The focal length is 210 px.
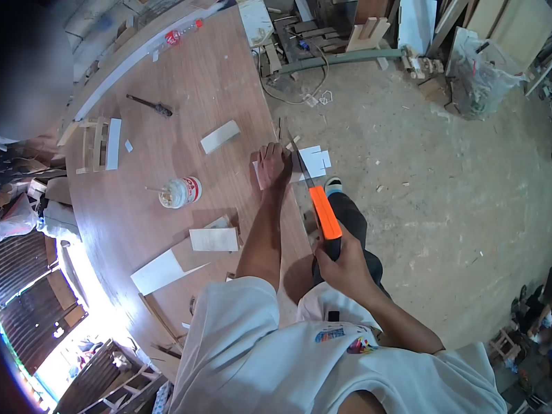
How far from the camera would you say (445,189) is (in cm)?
118.1

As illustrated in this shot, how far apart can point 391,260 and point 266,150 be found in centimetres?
127.7

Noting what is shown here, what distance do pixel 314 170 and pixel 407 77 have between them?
1.24m

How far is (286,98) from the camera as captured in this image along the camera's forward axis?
1.24 m

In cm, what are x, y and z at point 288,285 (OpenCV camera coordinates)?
(3.7, 24.7, 64.2)

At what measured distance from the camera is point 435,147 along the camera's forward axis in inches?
45.01

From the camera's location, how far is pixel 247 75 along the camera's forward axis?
0.55 metres

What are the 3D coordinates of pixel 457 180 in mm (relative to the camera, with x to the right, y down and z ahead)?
(1336, -215, 1147)

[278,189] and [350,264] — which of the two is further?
[278,189]

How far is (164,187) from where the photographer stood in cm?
51.0

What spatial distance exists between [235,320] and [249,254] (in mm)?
152

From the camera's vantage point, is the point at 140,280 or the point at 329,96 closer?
the point at 140,280

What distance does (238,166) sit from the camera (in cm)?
59.7

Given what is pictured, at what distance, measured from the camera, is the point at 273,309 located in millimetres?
271

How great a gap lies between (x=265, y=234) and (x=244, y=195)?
0.791 ft

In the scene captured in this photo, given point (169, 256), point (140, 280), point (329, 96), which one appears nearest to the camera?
point (169, 256)

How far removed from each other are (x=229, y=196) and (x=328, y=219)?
0.40m

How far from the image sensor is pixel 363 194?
1267 mm

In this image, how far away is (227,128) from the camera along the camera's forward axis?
0.57 metres

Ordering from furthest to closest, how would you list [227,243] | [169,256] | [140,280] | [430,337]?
[140,280]
[169,256]
[227,243]
[430,337]

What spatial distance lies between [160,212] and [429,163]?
1585 mm

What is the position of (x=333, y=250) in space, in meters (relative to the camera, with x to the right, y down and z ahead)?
(0.082, 0.063, 0.291)
